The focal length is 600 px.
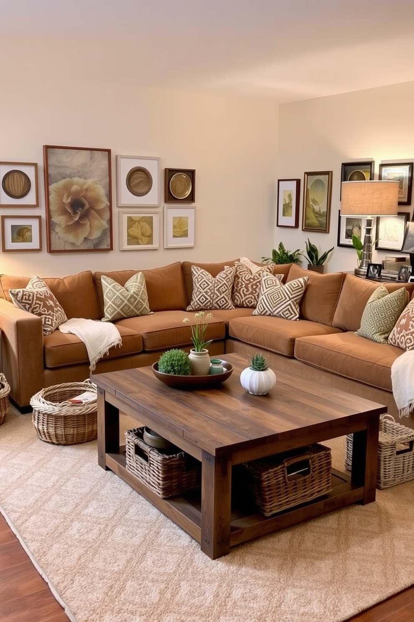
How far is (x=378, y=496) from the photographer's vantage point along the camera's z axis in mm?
3021

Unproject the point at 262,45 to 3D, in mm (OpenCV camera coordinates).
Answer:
(380, -1822, 4098)

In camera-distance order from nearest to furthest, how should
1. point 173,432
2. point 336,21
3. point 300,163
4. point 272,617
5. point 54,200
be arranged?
1. point 272,617
2. point 173,432
3. point 336,21
4. point 54,200
5. point 300,163

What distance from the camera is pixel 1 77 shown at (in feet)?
15.6

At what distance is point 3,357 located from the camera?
4262 millimetres

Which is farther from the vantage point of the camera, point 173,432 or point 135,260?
point 135,260

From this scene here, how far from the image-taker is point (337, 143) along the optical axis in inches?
227

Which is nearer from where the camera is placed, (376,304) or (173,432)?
(173,432)

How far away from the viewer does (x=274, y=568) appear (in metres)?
2.40

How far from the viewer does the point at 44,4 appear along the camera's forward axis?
337 centimetres

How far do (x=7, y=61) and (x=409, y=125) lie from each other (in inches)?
132

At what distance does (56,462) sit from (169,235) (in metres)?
3.09

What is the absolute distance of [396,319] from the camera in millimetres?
4172

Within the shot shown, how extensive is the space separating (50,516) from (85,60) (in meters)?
3.39

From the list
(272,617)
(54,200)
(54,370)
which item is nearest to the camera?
(272,617)

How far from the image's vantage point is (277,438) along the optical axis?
250 cm

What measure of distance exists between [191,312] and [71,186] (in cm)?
153

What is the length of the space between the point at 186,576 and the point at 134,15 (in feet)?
9.89

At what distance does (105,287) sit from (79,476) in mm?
2038

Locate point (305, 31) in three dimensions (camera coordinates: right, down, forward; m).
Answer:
(0.62, -1.75, 3.75)

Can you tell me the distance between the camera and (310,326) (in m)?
4.71

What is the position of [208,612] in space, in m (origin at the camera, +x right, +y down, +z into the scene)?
(0.01, 1.08, 2.13)

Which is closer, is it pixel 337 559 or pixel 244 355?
pixel 337 559
